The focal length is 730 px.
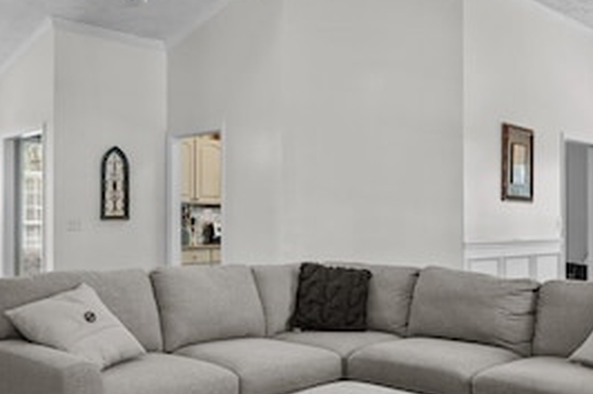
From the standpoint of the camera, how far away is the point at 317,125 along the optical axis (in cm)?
546

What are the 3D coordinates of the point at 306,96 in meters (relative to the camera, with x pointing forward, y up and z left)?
(5.45, 0.74, -0.07)

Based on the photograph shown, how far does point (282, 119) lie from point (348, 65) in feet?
2.14

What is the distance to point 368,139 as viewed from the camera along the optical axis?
5.57 m

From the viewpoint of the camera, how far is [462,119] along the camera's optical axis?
5.81 metres

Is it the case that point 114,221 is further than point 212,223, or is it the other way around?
point 212,223

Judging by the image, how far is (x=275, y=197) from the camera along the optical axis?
547 centimetres

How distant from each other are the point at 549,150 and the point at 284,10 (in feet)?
9.80

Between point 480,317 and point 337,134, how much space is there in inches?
81.8

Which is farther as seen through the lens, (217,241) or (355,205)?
(217,241)

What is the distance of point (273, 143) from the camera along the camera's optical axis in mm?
5533

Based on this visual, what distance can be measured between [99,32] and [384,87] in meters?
2.65

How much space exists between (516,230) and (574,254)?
2.47 meters

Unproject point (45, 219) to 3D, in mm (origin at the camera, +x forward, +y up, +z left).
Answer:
(6327, -197, 2207)

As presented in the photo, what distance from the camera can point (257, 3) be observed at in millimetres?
5775

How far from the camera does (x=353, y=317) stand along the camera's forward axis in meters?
4.30

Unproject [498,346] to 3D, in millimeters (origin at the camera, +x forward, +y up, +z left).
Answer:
(3769, -763, -1023)

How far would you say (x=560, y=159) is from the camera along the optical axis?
7.10m

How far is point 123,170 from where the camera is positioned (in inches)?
261

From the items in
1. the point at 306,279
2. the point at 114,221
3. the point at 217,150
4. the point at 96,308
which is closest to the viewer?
the point at 96,308

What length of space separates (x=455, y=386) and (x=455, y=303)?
28.5 inches

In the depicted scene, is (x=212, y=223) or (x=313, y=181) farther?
(x=212, y=223)

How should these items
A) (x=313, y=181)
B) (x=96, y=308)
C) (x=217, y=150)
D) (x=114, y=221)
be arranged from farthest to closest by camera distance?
(x=217, y=150) > (x=114, y=221) > (x=313, y=181) > (x=96, y=308)
